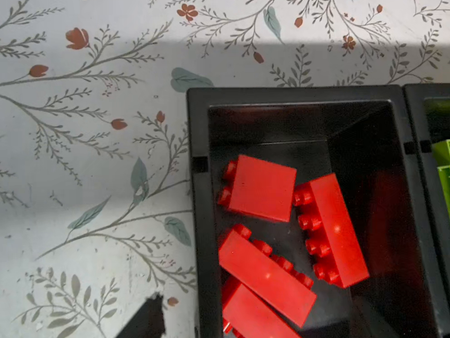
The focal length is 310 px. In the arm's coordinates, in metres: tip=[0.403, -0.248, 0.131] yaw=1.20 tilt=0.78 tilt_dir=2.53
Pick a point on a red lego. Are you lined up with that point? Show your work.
Red lego: at (331, 243)
Going straight down, the gripper lands at: (218, 278)
Gap right in the picture: about 0.067 m
Gap up in the picture: about 0.018 m
Picture right, in the arm's axes = (cos(yaw), sin(yaw)) = (cos(1.20), sin(1.20)) = (0.362, 0.932)
Picture up, in the arm's axes = (-sin(yaw), cos(yaw)) = (-0.932, 0.362)
Move = gap right * picture right + gap up * picture up = 0.067 * (0.362, 0.932) + 0.018 * (-0.932, 0.362) = (0.007, 0.069) m
Target = tip + move = (0.403, -0.248) + (0.007, 0.069) = (0.410, -0.179) m
Distance to move = sqrt(0.007^2 + 0.069^2) = 0.069 m
Lined up (within 0.02 m)? 0.069 >= 0.02, so no
